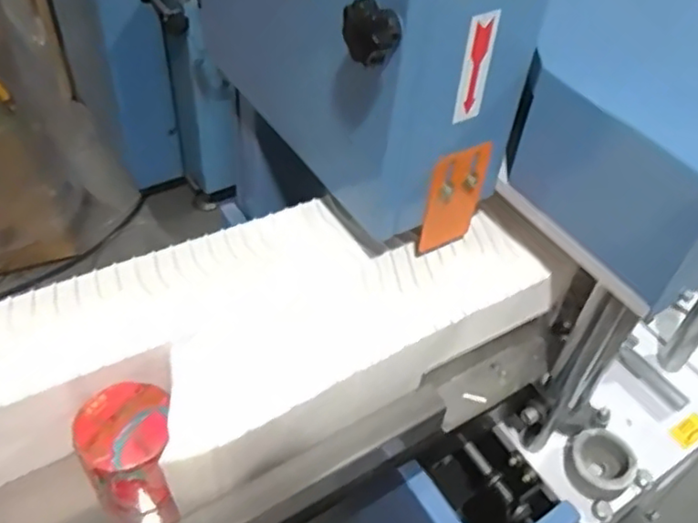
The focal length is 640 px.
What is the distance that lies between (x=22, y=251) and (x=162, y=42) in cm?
64.8

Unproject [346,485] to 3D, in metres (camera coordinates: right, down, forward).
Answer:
(-0.002, 0.215, 0.624)

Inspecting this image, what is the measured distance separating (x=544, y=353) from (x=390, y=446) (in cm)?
24.5

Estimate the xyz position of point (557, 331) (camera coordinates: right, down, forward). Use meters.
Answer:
(0.252, 0.083, 0.761)

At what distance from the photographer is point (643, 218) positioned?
2.233 ft

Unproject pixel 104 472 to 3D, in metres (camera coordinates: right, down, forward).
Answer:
(-0.196, 0.169, 0.528)

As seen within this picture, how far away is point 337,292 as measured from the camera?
659 millimetres

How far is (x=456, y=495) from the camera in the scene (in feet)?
3.087

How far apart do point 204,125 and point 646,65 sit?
4.519ft

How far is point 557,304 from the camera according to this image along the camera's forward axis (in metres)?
0.747

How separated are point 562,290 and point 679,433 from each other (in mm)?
286

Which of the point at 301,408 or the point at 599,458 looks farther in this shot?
the point at 599,458

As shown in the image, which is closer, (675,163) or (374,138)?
(374,138)

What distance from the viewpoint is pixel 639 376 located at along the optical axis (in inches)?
35.36

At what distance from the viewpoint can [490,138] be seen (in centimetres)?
59.3

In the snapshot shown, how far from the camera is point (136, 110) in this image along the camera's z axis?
6.135ft

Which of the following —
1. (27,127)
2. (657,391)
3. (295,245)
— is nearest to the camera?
(295,245)

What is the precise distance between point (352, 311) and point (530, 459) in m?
0.340

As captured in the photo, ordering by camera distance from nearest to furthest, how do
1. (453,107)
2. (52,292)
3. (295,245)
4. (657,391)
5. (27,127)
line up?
(453,107) < (52,292) < (295,245) < (657,391) < (27,127)

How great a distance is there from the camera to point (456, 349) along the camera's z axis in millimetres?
675

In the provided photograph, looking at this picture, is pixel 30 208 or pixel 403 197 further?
pixel 30 208

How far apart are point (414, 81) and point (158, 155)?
5.389ft

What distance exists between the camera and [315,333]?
62.0cm
